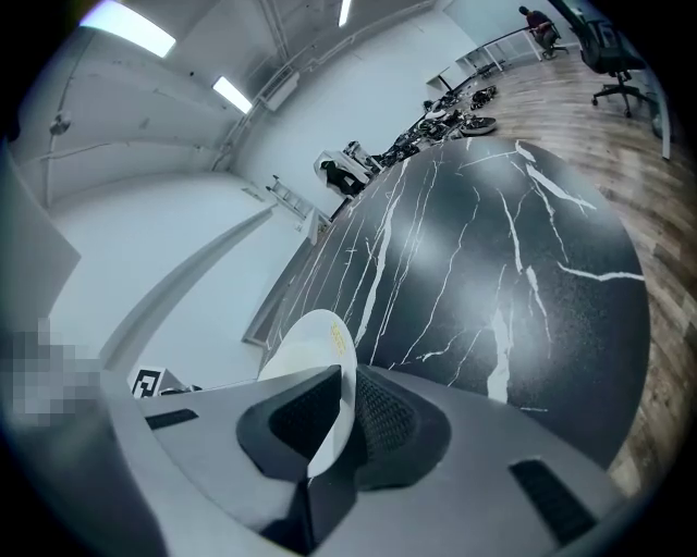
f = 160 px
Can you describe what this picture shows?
A gripper holds a thin white object beside a round dark table with white veins, in a white-walled room with a wood-look floor, an office chair and a person seated in the background.

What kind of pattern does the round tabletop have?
White marble-like veins

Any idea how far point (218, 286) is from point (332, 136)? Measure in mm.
4073

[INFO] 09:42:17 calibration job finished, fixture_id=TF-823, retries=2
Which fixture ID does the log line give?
TF-823

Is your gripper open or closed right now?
Closed on an object

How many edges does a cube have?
A cube has twelve edges.

